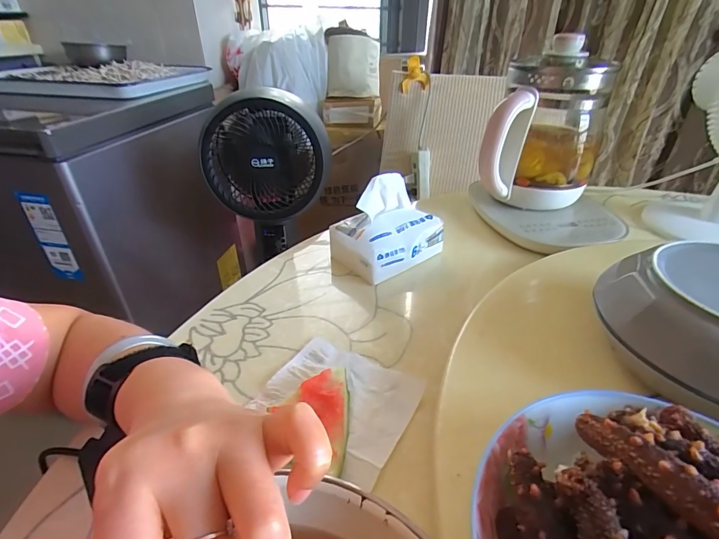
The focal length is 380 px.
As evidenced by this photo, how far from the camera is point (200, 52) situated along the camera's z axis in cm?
107.9

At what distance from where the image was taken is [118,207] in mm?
973

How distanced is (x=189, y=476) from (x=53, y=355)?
0.862 ft

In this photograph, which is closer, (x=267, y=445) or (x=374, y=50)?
(x=267, y=445)

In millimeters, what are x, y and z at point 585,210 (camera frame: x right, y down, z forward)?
(339, -88, 573)

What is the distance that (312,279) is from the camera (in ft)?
1.617

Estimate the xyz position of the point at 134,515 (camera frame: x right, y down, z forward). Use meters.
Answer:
(-0.074, 0.081, 0.126)

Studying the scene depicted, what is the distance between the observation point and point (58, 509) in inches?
10.41

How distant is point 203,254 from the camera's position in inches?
47.03

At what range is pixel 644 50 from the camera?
1.054m

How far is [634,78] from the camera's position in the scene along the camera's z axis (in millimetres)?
1084

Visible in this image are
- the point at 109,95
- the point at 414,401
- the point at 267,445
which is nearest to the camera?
the point at 267,445

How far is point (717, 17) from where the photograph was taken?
1006mm

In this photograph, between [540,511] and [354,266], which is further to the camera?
[354,266]

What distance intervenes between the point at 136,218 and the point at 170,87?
1.213ft

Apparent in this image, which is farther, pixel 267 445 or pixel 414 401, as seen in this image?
pixel 414 401

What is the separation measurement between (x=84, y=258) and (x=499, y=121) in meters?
0.769

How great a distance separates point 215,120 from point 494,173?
0.470 metres

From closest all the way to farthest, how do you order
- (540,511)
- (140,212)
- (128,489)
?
(128,489) < (540,511) < (140,212)

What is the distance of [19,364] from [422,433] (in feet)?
0.988

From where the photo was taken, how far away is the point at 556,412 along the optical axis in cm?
24.6

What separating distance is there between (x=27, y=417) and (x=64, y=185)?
682mm

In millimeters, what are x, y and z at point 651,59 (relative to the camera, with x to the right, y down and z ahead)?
(804, -579, 1053)
